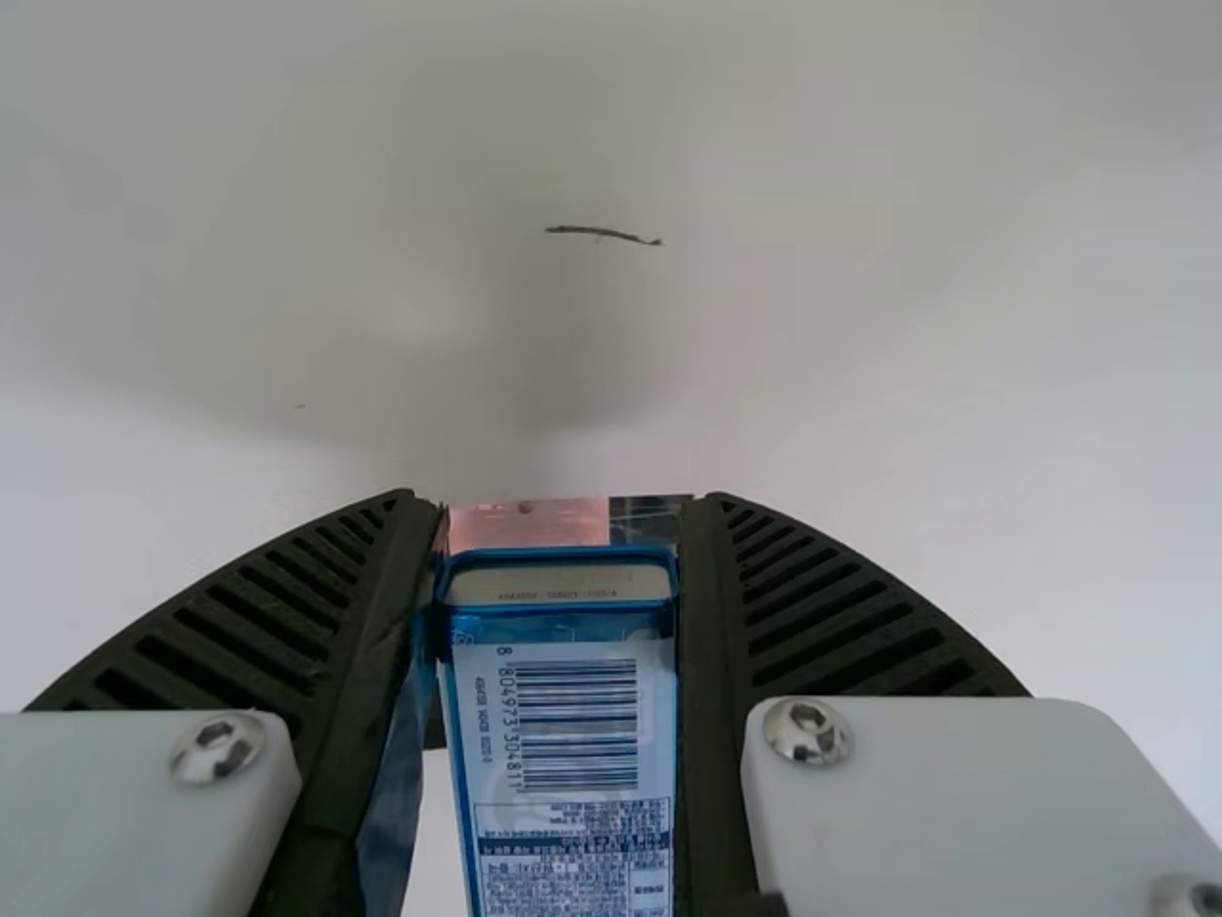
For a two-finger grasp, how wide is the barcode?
0.018m
